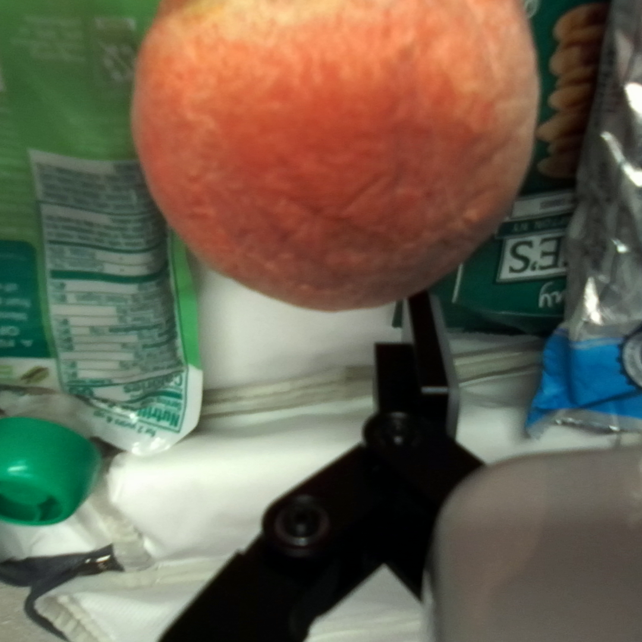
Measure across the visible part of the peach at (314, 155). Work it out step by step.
Real size ~ 6.2 cm
Endpoints: (139, 155), (530, 155)
Apparent size = 530 - 139 = 391 px
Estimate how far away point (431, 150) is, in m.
0.094
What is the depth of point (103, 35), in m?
0.120
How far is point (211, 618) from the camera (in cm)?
8.6
